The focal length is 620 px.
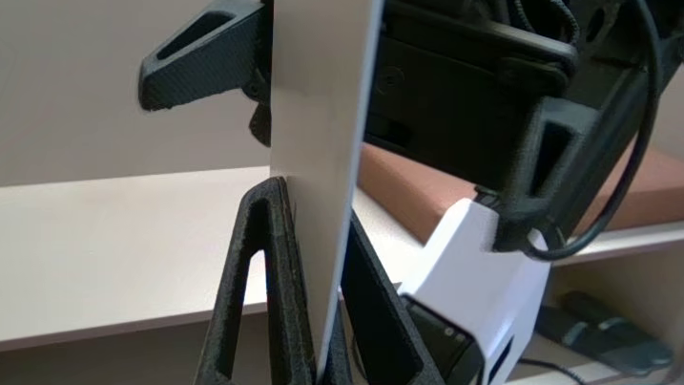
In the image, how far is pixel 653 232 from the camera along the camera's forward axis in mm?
1290

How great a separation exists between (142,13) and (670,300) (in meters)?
1.238

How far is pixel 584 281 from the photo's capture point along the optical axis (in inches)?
63.17

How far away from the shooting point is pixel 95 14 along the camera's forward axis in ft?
3.321

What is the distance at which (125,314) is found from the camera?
79.7 cm

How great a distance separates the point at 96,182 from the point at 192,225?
0.231 metres

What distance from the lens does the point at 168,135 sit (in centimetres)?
115.5

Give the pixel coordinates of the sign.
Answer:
(330, 66)

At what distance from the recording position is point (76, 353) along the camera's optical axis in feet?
3.726

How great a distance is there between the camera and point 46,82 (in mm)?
1014

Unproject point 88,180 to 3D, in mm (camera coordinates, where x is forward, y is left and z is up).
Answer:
(1115, 478, 26)

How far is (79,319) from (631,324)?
48.40 inches

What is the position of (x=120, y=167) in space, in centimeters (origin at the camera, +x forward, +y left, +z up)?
(113.6, 42.1, 4.9)

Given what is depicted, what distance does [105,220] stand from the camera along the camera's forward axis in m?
1.003

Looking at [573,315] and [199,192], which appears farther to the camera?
[573,315]

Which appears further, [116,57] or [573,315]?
[573,315]

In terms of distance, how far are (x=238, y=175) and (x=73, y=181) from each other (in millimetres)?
319
